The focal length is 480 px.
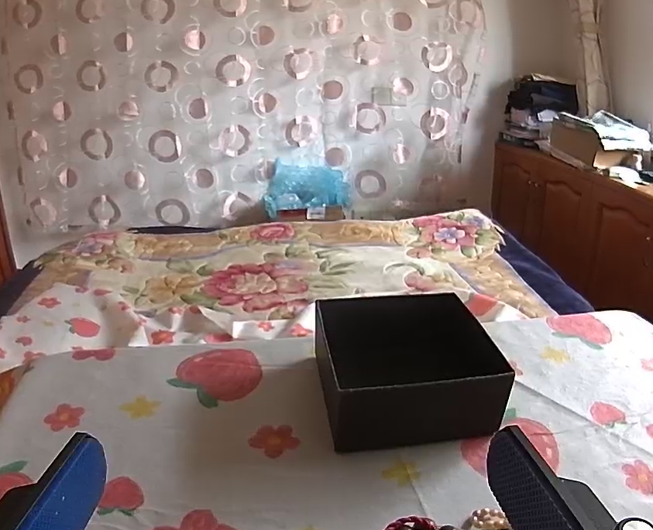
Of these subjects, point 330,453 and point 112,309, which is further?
point 112,309

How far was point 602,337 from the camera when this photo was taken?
0.454 meters

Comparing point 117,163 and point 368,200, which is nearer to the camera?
point 117,163

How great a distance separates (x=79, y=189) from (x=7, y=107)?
556 millimetres

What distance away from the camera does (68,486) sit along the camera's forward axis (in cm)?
8.4

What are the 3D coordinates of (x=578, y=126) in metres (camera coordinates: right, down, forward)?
(1.017, -0.571, 1.679)

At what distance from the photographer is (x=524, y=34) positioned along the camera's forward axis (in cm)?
210.8

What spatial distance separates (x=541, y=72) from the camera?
86.12 inches

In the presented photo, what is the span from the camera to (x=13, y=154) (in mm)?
1862

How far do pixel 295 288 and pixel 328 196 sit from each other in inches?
40.61

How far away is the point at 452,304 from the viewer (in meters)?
0.412

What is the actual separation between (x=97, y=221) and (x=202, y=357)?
1939mm

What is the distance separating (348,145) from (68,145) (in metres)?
1.313

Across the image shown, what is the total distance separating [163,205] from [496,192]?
5.467 ft

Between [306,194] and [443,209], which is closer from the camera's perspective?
[306,194]

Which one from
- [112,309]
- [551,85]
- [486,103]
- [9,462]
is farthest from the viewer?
[486,103]

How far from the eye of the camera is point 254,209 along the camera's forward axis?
2221mm

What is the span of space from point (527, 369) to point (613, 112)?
2.083m

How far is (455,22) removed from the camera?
202.4 cm

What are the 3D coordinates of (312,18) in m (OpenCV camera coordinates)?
(-0.048, -1.110, 1.945)

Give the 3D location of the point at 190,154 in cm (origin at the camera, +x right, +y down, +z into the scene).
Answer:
(-60.6, -50.8, 206.1)

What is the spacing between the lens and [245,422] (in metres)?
0.344

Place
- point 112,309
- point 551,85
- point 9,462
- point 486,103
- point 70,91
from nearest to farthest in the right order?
point 9,462, point 112,309, point 70,91, point 551,85, point 486,103
